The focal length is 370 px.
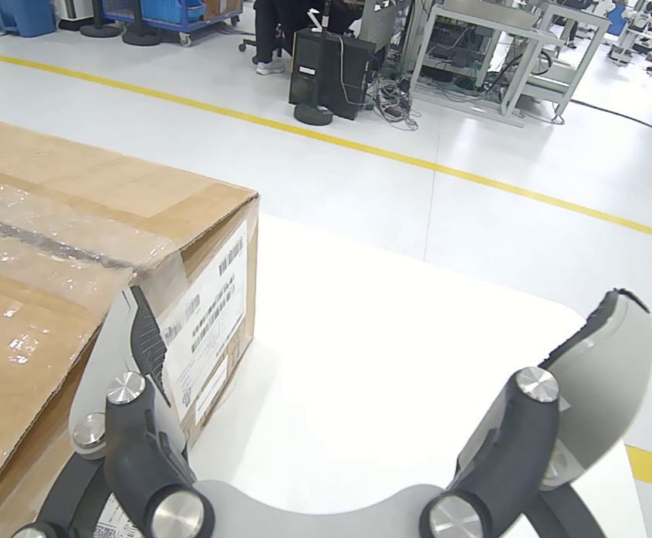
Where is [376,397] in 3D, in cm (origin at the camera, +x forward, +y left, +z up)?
(34.7, -4.5, -11.8)

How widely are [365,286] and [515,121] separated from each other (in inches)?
116.16

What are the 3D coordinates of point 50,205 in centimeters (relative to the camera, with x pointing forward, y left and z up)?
(19.8, 15.0, 3.2)

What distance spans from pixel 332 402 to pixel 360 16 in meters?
2.793

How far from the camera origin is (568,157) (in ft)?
7.991

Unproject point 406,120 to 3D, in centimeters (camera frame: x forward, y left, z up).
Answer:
(247.9, -53.9, 97.1)

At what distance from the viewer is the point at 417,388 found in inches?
14.10

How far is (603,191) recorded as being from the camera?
7.007ft

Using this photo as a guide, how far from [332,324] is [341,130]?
2.002 m

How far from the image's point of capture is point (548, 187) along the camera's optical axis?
206.7 centimetres

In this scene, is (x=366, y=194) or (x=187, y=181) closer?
(x=187, y=181)

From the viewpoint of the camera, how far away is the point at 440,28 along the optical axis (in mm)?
3109

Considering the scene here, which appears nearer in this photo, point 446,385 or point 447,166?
point 446,385

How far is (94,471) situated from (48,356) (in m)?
0.080

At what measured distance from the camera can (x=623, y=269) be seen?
1631mm

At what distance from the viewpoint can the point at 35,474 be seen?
0.136m

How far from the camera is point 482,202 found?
1.843 m

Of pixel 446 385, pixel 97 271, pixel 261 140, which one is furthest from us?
pixel 261 140

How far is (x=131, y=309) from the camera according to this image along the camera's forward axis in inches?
3.99

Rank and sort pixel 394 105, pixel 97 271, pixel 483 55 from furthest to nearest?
pixel 483 55
pixel 394 105
pixel 97 271

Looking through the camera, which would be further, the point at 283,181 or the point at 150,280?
the point at 283,181

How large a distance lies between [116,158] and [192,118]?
2.007 meters
